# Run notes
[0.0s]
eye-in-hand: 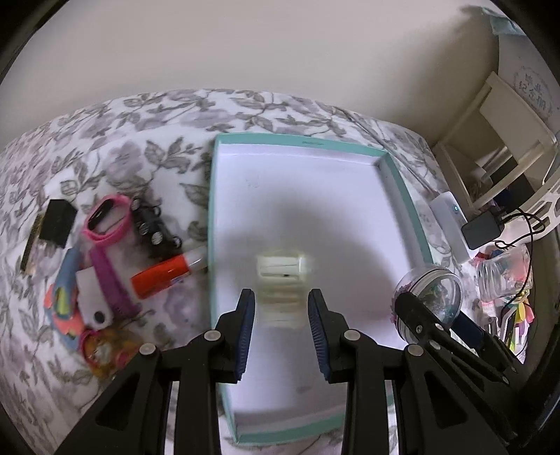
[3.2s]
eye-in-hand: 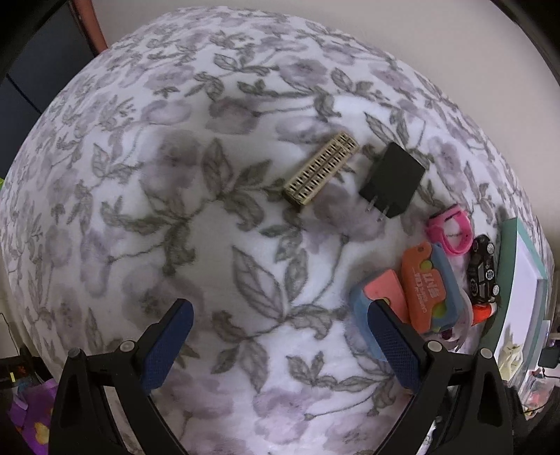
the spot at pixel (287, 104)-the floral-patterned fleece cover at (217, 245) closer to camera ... floral-patterned fleece cover at (217, 245)
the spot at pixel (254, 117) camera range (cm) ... 17.4
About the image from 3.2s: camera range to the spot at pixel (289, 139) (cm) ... 17.1
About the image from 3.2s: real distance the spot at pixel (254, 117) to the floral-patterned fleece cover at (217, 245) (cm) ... 12.1
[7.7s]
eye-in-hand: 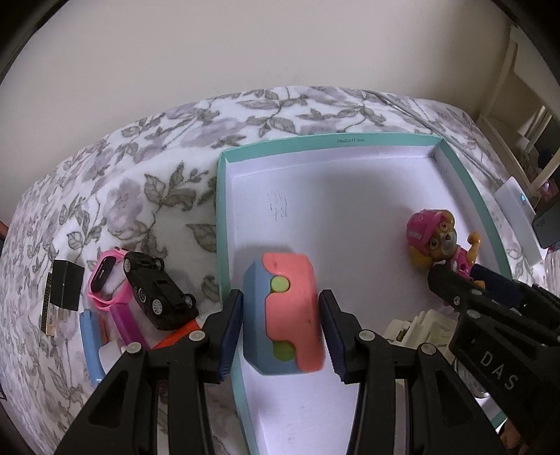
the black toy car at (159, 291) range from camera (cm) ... 12.4
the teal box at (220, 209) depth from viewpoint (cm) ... 14.1
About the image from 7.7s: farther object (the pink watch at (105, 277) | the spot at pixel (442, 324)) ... pink watch at (105, 277)
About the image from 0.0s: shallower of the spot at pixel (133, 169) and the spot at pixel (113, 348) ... spot at pixel (113, 348)
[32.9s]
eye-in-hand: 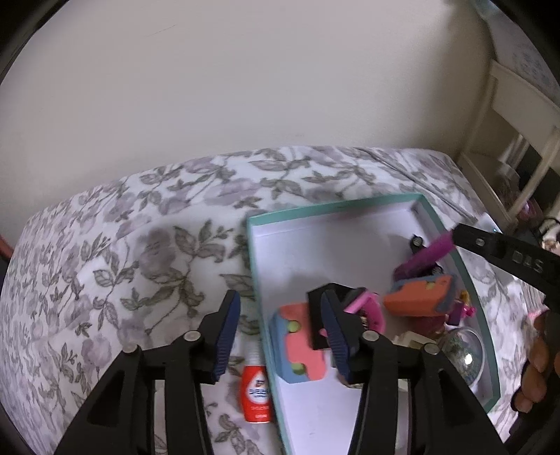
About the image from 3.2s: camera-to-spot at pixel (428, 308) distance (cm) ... 11.3
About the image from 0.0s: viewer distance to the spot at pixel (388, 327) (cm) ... 18.5
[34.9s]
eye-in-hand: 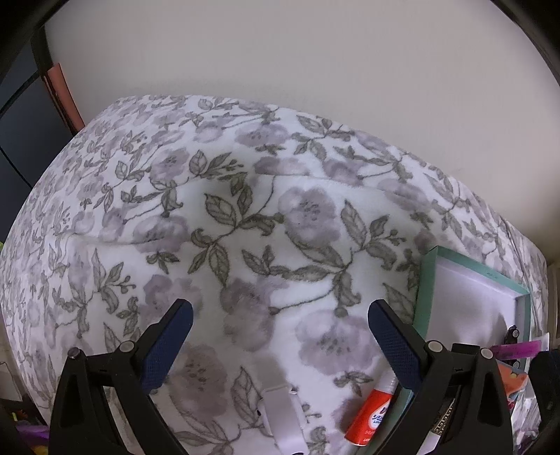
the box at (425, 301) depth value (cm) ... 15.3
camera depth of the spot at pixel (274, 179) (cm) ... 22.7
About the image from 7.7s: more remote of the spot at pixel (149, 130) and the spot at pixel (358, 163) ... spot at pixel (149, 130)
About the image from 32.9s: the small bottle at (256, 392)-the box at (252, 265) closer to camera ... small bottle
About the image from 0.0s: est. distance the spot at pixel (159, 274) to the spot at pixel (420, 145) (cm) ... 49.9
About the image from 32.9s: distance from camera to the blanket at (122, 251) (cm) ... 23.9
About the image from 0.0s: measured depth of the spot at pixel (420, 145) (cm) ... 35.2
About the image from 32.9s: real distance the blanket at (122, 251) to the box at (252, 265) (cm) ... 19.9
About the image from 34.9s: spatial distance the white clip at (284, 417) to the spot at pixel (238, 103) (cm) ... 42.7
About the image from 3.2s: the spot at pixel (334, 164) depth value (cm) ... 15.4
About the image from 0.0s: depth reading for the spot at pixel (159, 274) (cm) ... 14.8
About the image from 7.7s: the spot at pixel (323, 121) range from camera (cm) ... 21.3
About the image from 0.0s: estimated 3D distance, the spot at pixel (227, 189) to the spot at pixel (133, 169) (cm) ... 12.5
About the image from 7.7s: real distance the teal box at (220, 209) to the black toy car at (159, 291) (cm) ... 6.9
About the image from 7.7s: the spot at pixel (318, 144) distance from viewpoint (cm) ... 16.8
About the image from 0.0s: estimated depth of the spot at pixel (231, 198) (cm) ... 20.8
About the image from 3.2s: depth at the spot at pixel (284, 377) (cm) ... 13.5
